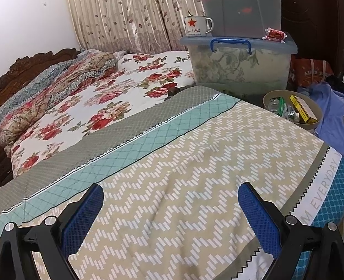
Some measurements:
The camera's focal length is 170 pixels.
[request] Measured from the camera, is the small red packet seen at (274,35) farther than the chevron bedspread seen at (190,175)?
[reply] yes
[request] Which has the larger depth value, the spot at (137,33) or the enamel mug seen at (198,26)?
[reply] spot at (137,33)
[request] hey which is further back, the floral quilt seen at (88,109) or the round tan trash bin seen at (293,109)
[reply] floral quilt
[request] which of the spot at (83,161) and the spot at (225,81) does the camera see from farther away
[reply] spot at (225,81)
[request] Compute the depth of the spot at (89,256) in camera coordinates. (in inches)
[reply] 7.7
[request] please estimate depth for the spot at (113,8)
(in inches)
[reply] 49.2
[request] what is distance of the spot at (255,220) to the camera
(in inches)
[reply] 3.3
[request] How far apart are the chevron bedspread seen at (190,175) and the enamel mug seen at (198,26) in real space, point to point? (in inches)
[reply] 22.1
